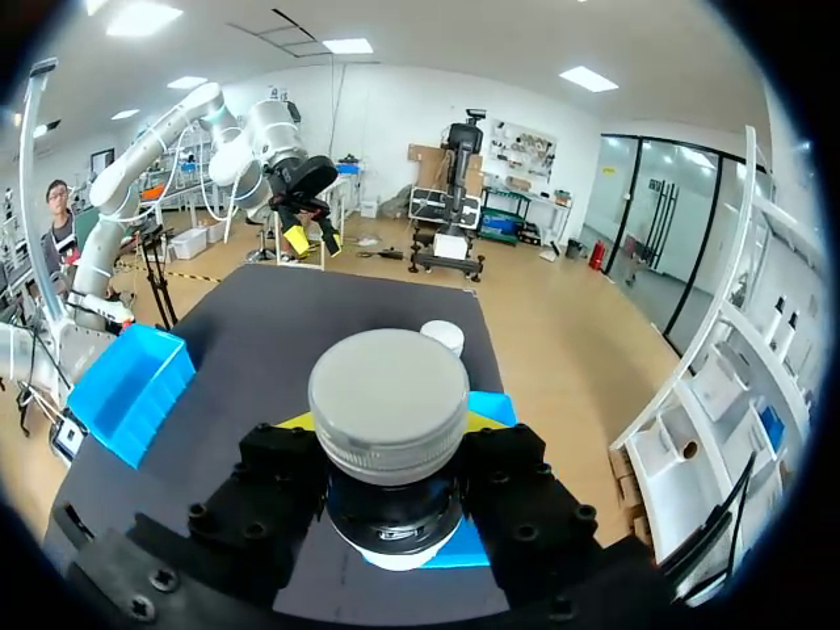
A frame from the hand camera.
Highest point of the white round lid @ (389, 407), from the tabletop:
11.4 inches.
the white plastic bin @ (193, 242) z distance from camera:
88.7 inches.
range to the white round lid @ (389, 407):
2.7 inches.
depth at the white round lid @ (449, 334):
9.5 inches.
